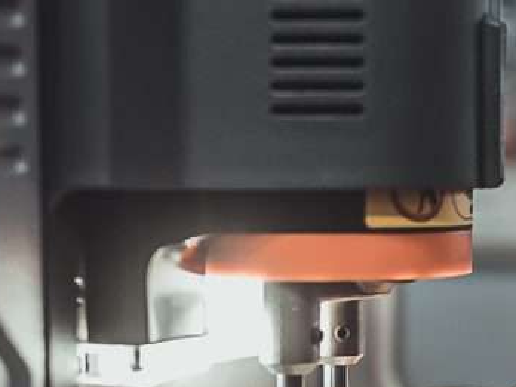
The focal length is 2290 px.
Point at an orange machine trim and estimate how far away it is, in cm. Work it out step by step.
Location: (334, 254)
Endpoints: (183, 257), (470, 254)
Span in pixels = sqrt((470 - 183)^2 + (257 - 254)^2) = 287 px
Physical span: about 6.8 cm
Depth = focal length * physical span / span in pixels = 2290 * 6.8 / 287 = 54.3 cm
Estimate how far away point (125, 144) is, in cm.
51.8
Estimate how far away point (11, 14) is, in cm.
50.5
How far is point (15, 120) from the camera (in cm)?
51.0
